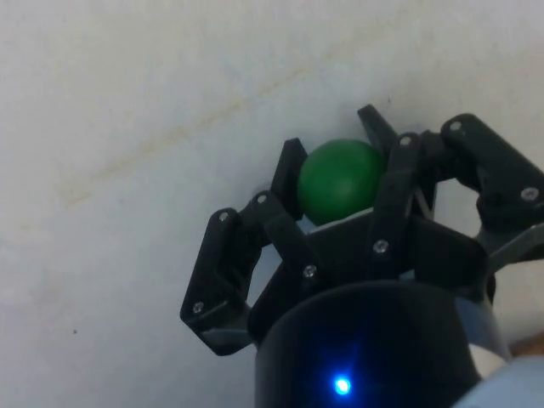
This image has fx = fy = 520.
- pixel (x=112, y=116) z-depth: 29.5cm
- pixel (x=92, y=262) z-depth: 34.9cm
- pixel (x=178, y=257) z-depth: 33.5cm
